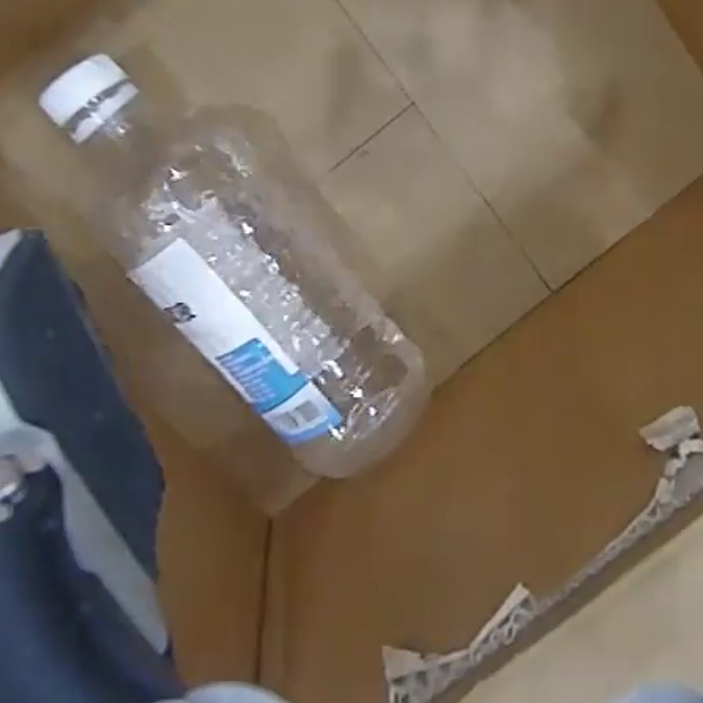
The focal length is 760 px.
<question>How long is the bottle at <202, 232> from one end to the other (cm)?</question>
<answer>18.8 centimetres.</answer>
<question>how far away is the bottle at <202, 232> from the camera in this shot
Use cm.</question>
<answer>28.4 centimetres.</answer>
